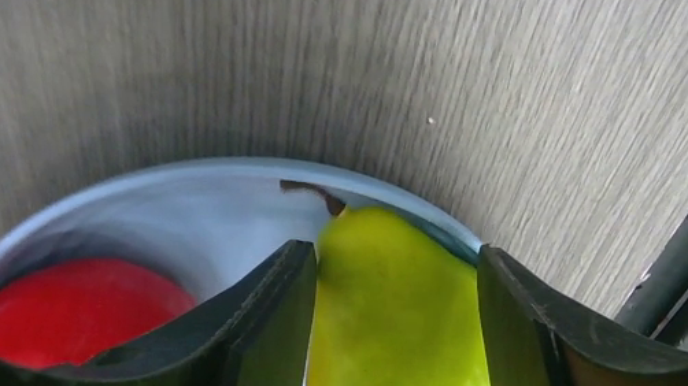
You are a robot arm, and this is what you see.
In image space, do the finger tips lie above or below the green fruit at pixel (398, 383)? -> Above
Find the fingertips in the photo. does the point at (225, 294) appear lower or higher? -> Lower
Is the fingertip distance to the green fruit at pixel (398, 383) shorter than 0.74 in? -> Nope
